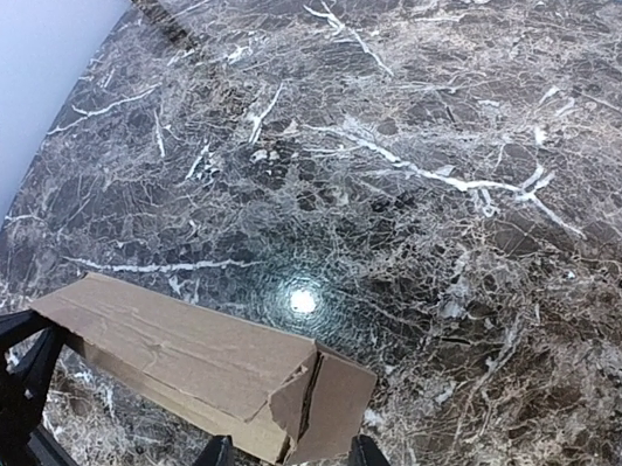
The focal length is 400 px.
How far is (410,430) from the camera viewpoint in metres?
0.21

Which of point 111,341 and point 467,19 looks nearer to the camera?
point 111,341

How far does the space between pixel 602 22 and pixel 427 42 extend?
0.17 m

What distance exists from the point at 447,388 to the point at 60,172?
0.55 meters

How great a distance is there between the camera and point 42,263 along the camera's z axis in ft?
1.40

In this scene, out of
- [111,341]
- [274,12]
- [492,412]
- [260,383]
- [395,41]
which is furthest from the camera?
[274,12]

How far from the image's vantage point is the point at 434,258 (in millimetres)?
245

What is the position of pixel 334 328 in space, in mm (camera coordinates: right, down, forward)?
(16, 61, 252)

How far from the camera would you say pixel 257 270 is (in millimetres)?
293

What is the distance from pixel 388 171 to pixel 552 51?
0.578 ft

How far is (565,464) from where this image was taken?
16.5 centimetres

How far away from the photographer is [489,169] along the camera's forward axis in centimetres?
25.1

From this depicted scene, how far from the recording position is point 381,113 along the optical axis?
0.30m

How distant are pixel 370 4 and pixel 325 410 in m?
0.38

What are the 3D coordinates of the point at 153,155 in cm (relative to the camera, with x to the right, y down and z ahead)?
(-16.8, -8.4, 40.2)

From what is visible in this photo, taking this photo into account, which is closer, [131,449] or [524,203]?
[524,203]

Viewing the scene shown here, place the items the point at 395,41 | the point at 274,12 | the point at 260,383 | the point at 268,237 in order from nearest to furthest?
the point at 260,383
the point at 268,237
the point at 395,41
the point at 274,12

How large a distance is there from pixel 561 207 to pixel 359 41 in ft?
0.77

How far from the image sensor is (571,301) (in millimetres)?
199

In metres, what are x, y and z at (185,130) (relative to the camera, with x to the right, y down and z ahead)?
(-0.130, -0.108, 0.395)

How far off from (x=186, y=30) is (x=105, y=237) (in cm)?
31.0

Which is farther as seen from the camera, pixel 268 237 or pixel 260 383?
pixel 268 237

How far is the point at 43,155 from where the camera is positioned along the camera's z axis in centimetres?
54.4
